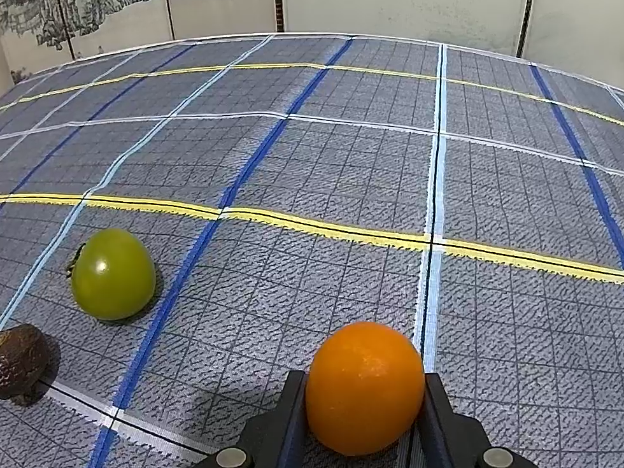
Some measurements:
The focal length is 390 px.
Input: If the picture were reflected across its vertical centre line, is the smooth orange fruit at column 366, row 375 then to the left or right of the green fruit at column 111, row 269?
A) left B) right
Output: A
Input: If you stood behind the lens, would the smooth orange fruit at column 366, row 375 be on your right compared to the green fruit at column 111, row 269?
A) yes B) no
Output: A
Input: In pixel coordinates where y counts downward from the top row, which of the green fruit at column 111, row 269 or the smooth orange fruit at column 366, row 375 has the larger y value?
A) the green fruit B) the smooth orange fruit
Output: B
